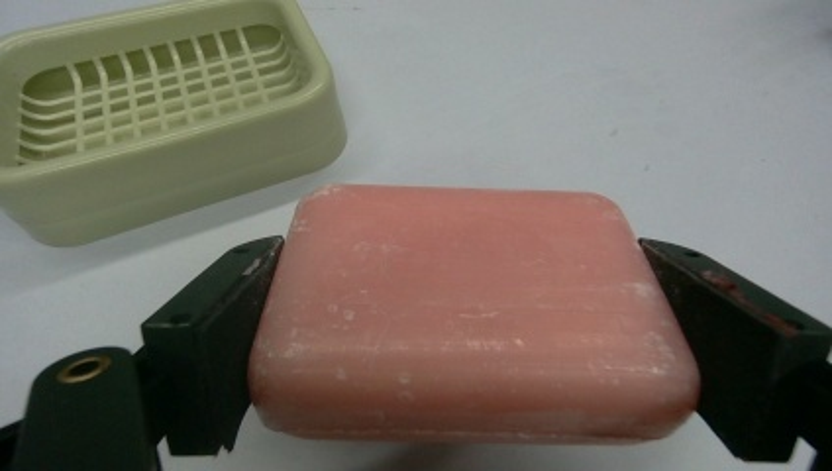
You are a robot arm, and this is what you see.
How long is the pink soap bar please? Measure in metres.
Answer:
0.072 m.
